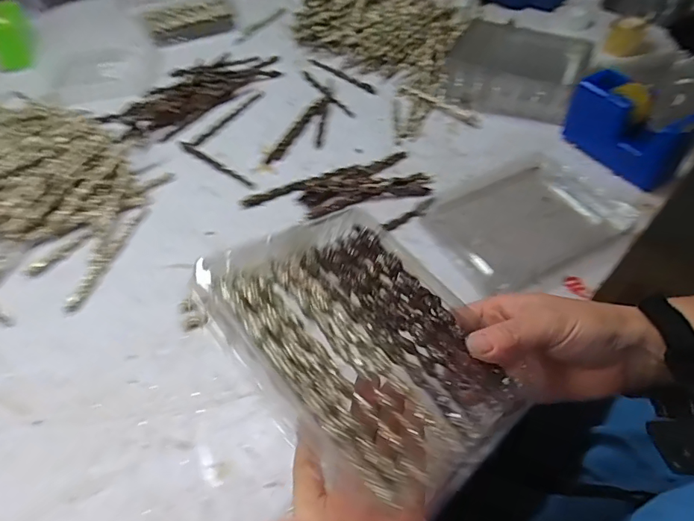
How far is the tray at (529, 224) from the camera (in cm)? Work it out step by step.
Opposite edges: (484, 286), (635, 207)
Real span ~ 18.8 cm
Apparent span = sqrt((635 - 484)**2 + (286 - 207)**2) = 170 px
Focal length ~ 470 px
Depth = focal length * real span / apparent span = 470 * 18.8 / 170 = 52.0 cm
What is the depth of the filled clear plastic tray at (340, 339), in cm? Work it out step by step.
Opposite edges: (227, 249), (434, 510)
Real span ~ 20.2 cm
Apparent span = sqrt((434 - 227)**2 + (510 - 249)**2) = 333 px
Depth = focal length * real span / apparent span = 470 * 20.2 / 333 = 28.5 cm
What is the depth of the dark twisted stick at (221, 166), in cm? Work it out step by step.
Opposite edges: (179, 143), (254, 187)
Real span ~ 11.6 cm
Apparent span = sqrt((254 - 179)**2 + (187 - 143)**2) = 87 px
Depth = focal length * real span / apparent span = 470 * 11.6 / 87 = 62.7 cm
